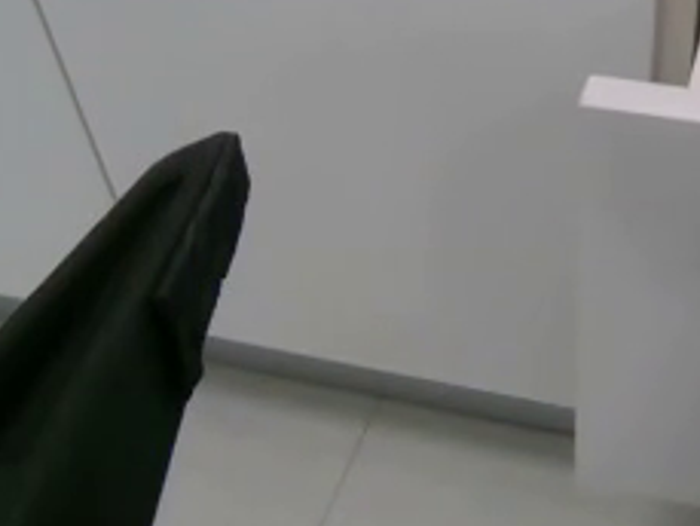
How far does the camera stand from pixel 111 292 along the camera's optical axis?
10.7 centimetres

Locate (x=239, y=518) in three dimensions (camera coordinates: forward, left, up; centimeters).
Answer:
(82.6, 8.1, -19.9)

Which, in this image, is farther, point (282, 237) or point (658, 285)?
point (282, 237)

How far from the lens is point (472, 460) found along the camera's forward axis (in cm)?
81.4

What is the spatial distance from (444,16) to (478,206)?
12.9 cm

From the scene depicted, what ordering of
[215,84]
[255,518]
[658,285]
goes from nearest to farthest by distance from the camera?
[658,285] < [215,84] < [255,518]

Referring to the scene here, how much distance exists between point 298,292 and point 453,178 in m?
0.173

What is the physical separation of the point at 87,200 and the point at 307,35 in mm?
247

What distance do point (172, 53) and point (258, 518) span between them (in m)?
0.376

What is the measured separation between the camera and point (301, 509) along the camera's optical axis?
0.821 metres

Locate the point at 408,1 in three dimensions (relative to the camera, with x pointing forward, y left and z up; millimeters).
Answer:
(547, -32, 142)

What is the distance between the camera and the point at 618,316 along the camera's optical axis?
0.365 meters

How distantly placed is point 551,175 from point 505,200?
3.6cm

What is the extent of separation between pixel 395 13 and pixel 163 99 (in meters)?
0.180

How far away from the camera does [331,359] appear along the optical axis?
30.46 inches

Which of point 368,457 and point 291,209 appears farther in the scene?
point 368,457

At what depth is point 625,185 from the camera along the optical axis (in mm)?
322

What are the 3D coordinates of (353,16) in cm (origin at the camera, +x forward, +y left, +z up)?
(56.8, -0.3, 13.7)

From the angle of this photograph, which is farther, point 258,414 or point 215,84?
point 258,414

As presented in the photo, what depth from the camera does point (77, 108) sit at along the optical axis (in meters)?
0.699

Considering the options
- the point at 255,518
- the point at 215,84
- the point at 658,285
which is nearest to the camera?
the point at 658,285

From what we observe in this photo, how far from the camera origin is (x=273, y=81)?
621mm

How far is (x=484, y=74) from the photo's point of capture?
21.99 inches
